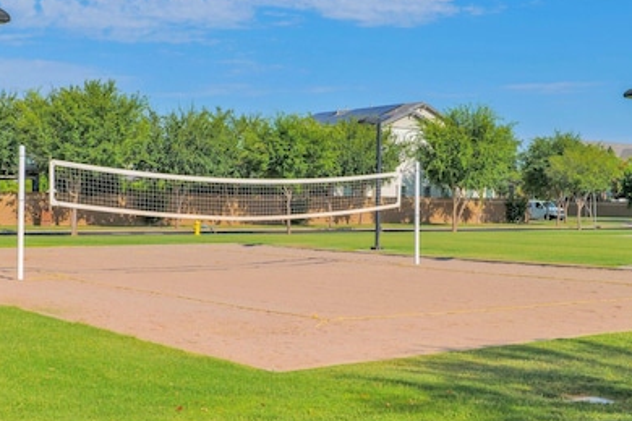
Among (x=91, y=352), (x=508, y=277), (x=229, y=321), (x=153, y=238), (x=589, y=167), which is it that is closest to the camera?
(x=91, y=352)

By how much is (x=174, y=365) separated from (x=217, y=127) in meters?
47.6

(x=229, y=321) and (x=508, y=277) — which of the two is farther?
(x=508, y=277)

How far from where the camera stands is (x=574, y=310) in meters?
14.5

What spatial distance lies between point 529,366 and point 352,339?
2.53 m

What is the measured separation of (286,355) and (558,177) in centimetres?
6398

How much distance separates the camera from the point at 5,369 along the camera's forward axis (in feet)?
28.0

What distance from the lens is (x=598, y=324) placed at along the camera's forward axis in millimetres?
12697

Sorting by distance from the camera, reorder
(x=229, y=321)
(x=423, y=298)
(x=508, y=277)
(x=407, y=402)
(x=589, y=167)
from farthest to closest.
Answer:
(x=589, y=167) → (x=508, y=277) → (x=423, y=298) → (x=229, y=321) → (x=407, y=402)

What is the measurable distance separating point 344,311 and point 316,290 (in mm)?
3608

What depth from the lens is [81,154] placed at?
46.8 m

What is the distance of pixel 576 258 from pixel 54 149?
28872 millimetres

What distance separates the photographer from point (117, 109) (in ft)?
161

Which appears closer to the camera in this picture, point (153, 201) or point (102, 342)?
point (102, 342)

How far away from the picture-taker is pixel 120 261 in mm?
25398

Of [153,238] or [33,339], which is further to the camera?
[153,238]

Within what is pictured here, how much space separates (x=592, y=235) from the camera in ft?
159

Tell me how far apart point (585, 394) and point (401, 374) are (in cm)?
167

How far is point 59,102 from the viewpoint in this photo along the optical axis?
157 ft

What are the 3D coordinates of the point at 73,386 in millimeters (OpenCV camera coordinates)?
(-2091, 1517, 7886)

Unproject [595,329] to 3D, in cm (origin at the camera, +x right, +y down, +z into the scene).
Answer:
(366, 156, 1215)

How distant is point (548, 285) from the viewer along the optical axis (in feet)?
62.3

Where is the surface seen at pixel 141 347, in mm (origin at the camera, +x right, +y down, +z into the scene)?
(-1921, 1509, 10087)
